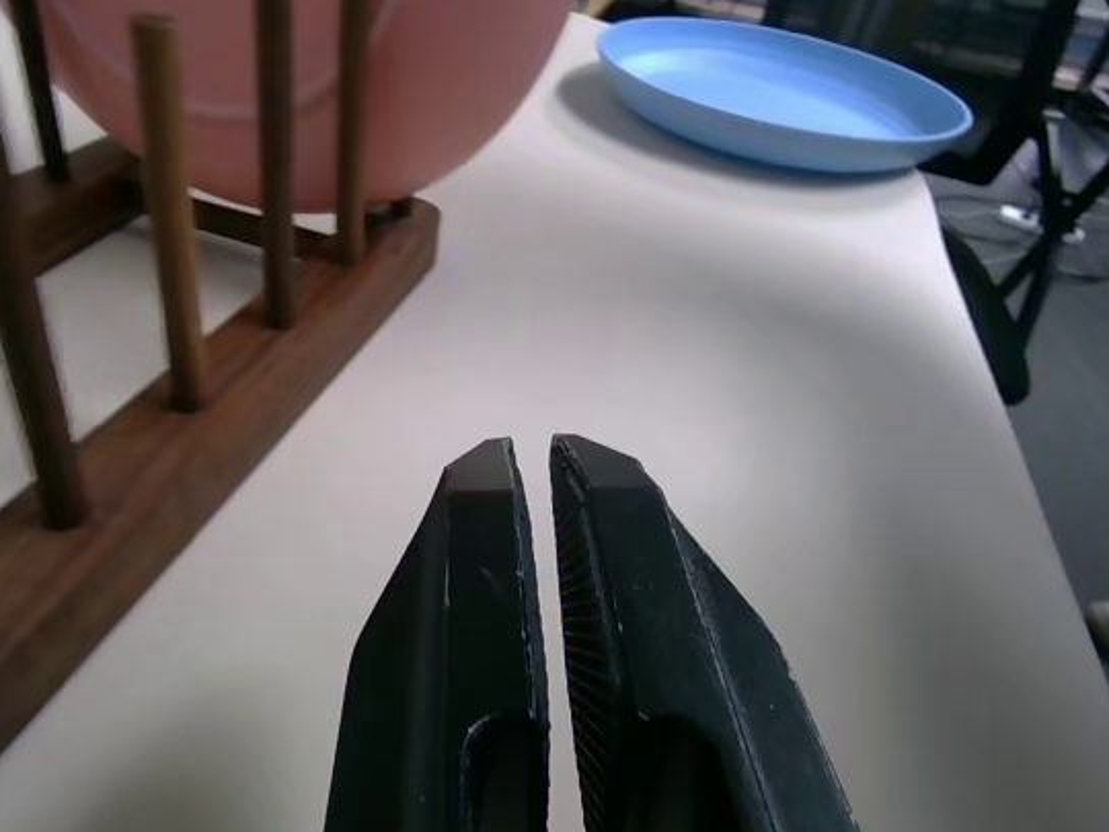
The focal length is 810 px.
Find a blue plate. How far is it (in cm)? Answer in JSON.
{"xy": [771, 91], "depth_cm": 46.4}
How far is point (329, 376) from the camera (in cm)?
22.0
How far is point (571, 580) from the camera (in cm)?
7.9
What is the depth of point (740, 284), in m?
0.295
